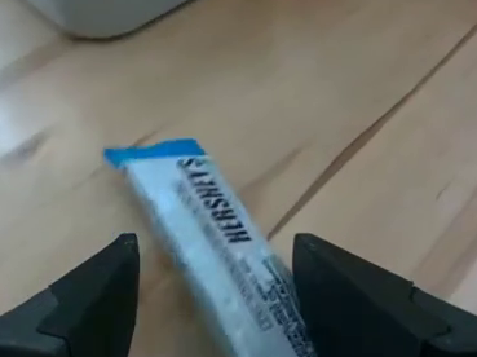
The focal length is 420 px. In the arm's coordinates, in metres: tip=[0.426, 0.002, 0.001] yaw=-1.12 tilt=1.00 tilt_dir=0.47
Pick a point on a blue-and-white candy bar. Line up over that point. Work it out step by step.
Blue-and-white candy bar: at (202, 219)
Where the gripper would land: (218, 251)
Error right in the picture ~ -0.004 m
Error up in the picture ~ 0.008 m
Picture right, in the arm's axes = (cos(yaw), sin(yaw)) = (cos(-1.12), sin(-1.12)) = (0.436, -0.900)
Picture up, in the arm's axes = (-sin(yaw), cos(yaw)) = (0.900, 0.436)
Move = error right * picture right + error up * picture up = -0.004 * (0.436, -0.900) + 0.008 * (0.900, 0.436) = (0.005, 0.007) m
Target = tip + move = (0.426, 0.002) + (0.005, 0.007) = (0.431, 0.009) m
Distance to move = sqrt(0.005**2 + 0.007**2) = 0.009 m
Already lined up (within 0.02 m)? 0.009 < 0.02, so yes
